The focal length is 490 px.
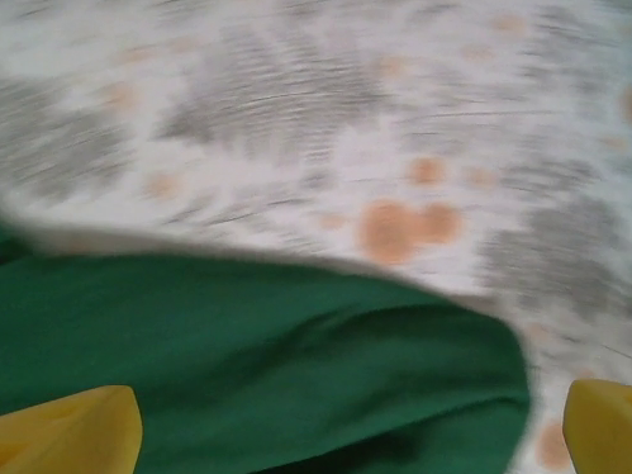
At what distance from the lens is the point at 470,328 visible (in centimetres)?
34.2

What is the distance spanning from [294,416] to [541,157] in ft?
0.91

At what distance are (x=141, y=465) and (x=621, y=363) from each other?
378 mm

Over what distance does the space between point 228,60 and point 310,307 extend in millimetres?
168

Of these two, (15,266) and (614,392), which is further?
(15,266)

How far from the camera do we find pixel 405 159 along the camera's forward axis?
35.3 cm

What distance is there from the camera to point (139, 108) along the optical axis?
302mm

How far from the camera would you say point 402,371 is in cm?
31.6

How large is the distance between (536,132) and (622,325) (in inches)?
7.13

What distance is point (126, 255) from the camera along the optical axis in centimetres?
28.7

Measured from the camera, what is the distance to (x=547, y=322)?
0.38m

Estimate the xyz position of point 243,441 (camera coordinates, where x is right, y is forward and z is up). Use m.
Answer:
(-0.040, 0.281, -0.115)

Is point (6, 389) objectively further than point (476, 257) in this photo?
No

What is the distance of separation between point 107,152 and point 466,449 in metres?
0.29

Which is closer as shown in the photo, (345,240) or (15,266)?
(15,266)

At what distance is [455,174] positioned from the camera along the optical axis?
36.5 cm

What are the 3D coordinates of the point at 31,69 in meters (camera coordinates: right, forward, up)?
(-0.163, 0.285, 0.096)

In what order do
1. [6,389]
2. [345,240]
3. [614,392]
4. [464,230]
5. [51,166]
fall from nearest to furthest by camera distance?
[614,392] < [6,389] < [51,166] < [345,240] < [464,230]

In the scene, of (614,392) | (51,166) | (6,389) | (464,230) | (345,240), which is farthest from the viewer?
(464,230)

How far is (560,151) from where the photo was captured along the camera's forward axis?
0.40m

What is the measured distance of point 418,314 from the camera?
336 millimetres

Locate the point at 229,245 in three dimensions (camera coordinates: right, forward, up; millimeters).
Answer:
(-54, 313, -5)

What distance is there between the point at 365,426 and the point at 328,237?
121 millimetres
